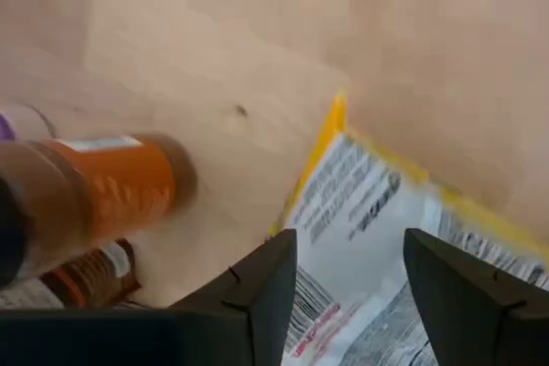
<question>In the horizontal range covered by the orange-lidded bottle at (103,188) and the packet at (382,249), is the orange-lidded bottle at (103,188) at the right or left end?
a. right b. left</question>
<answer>b.</answer>
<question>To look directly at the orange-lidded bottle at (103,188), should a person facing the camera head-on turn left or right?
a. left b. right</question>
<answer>b.</answer>
